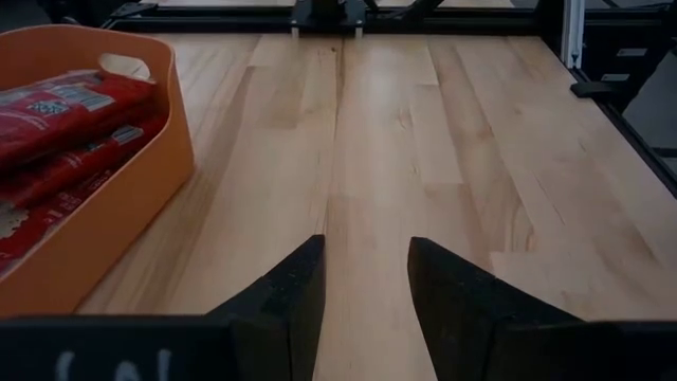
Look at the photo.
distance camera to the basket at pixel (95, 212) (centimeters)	23.4
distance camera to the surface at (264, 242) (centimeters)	29.3
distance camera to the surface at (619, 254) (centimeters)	28.9
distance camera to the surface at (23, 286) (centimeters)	19.6
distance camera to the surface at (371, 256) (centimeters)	28.5
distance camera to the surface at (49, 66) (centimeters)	32.0
